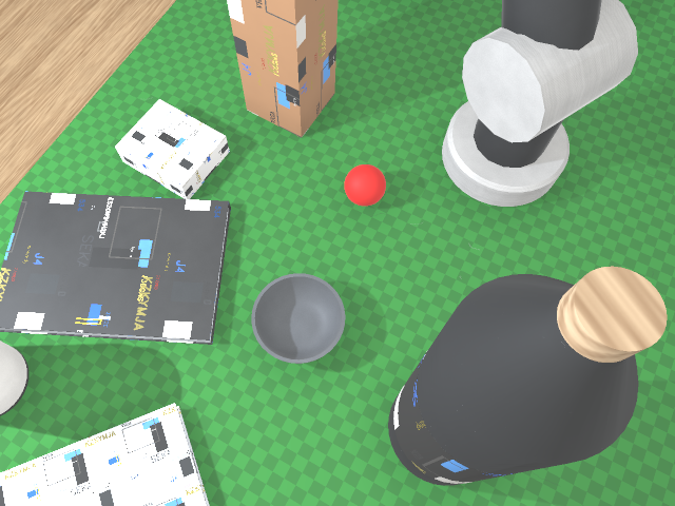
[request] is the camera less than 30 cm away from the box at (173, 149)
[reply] No.
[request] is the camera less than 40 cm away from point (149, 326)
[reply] No.
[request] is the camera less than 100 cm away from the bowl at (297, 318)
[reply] Yes.
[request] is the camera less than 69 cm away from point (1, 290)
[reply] Yes.
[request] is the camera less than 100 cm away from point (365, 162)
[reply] Yes.
